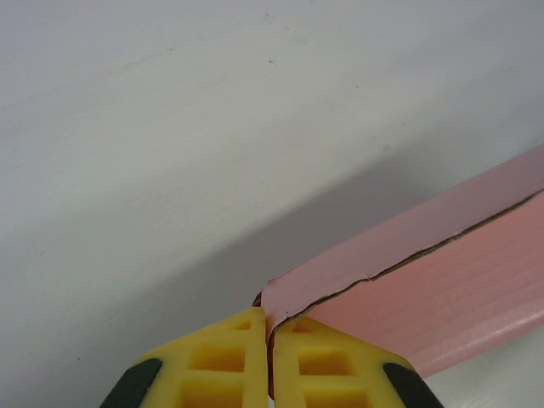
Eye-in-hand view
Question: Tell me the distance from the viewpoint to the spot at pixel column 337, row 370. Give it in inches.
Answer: 2.8in.

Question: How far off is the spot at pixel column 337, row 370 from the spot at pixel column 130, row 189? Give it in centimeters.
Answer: 21.1cm.

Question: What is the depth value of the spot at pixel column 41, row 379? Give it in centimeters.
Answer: 18.0cm.

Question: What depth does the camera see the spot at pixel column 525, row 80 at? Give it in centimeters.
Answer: 31.7cm.

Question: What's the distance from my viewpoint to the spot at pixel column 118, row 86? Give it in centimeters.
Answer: 29.2cm.

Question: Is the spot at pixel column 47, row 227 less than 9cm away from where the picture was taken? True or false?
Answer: False.

